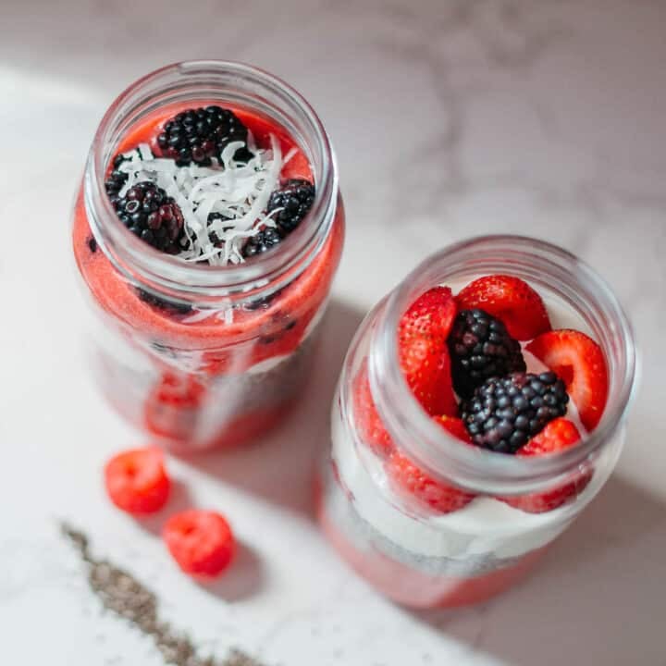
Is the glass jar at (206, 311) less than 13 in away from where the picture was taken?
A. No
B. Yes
A
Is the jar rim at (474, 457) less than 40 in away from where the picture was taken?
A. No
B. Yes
B
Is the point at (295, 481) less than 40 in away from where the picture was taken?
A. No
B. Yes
B
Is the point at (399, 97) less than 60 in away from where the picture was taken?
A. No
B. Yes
B
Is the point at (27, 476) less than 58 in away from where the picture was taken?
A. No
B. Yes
B
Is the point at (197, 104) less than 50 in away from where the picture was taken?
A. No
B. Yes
B
